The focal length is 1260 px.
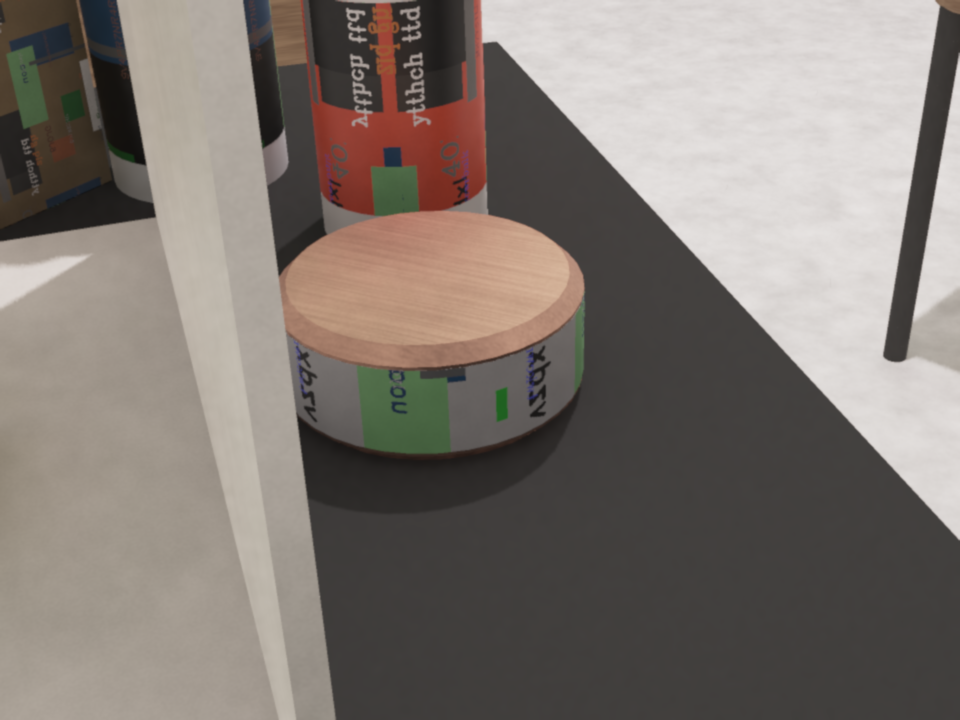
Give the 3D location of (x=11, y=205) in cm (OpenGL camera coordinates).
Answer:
(-16.9, 5.6, -45.4)

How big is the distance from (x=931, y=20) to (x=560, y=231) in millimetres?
2518

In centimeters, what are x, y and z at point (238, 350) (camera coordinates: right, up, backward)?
(-3.0, 0.1, -15.6)

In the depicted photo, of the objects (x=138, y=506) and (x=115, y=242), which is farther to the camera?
(x=115, y=242)

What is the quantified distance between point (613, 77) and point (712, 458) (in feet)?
7.205

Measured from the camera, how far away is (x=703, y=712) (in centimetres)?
25.3

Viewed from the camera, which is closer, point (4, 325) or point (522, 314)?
point (522, 314)

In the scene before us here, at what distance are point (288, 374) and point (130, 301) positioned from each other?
0.252 m

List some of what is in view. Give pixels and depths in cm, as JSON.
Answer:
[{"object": "can", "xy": [433, 333], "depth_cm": 31.4}]

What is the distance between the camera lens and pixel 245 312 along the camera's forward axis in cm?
15.2

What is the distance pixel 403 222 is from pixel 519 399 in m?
0.076

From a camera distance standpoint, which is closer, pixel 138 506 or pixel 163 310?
pixel 138 506

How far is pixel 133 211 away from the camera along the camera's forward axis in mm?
465

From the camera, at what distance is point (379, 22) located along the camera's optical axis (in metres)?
0.385

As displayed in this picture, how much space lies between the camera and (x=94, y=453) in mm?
325

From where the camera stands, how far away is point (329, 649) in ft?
0.890

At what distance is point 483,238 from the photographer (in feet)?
1.177

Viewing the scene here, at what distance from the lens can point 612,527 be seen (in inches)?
11.93
